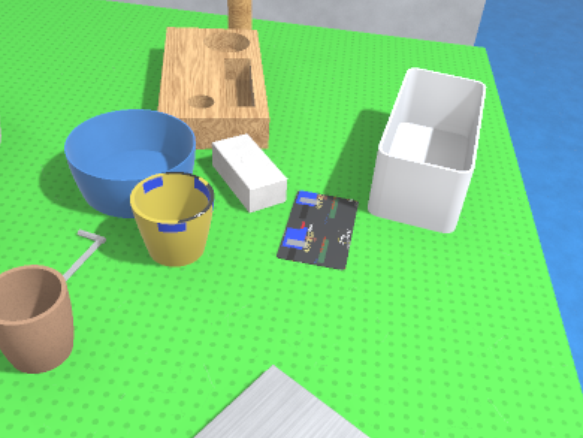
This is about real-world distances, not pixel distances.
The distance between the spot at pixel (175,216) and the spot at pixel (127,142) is 111 mm.
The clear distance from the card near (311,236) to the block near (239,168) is 7 mm.
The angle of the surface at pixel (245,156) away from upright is 90°.
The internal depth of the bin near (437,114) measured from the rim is 60 mm.
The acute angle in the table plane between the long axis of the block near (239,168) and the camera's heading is 33°.
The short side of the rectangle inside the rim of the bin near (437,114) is 72 mm.
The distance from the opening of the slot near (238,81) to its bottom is 25 mm.
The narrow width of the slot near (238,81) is 26 mm.
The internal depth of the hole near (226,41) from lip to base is 20 mm.
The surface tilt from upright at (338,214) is 90°.
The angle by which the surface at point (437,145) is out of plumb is 90°.
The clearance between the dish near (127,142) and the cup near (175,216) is 7 mm.
